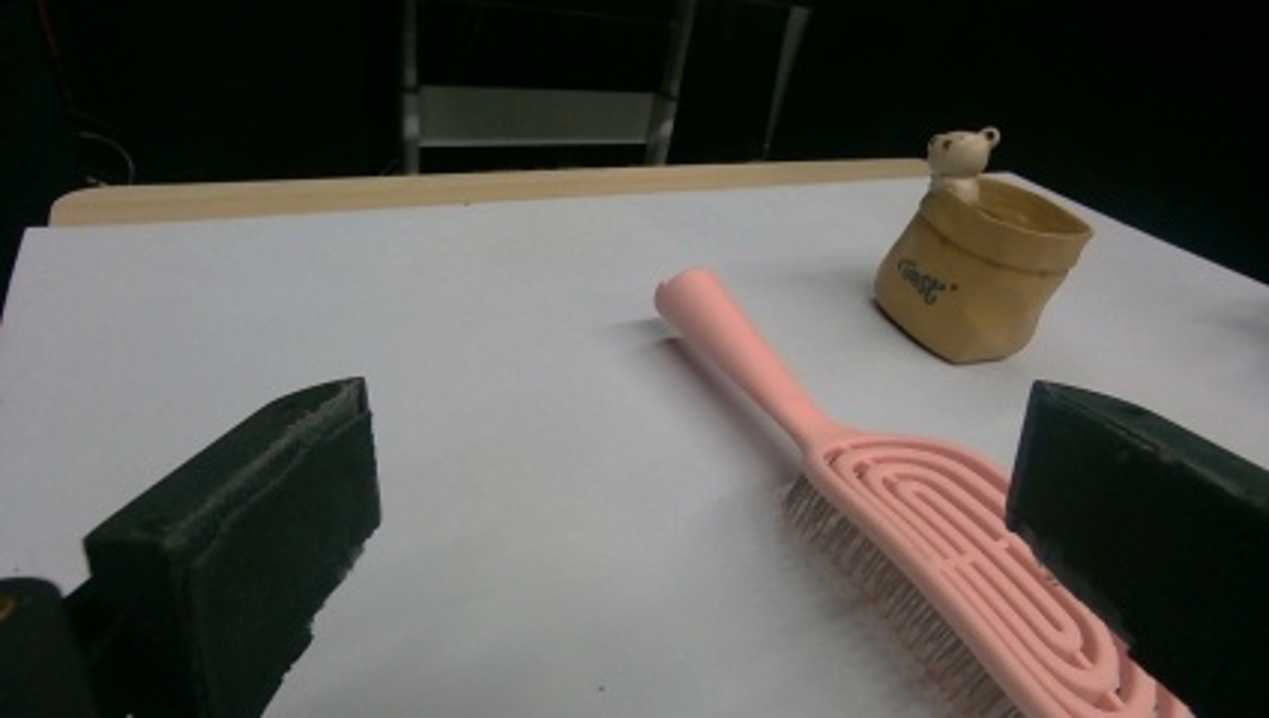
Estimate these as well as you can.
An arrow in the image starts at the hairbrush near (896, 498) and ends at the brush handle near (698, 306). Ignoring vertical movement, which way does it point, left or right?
Left

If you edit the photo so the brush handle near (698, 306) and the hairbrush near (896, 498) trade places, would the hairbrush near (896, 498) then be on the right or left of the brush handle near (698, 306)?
Left

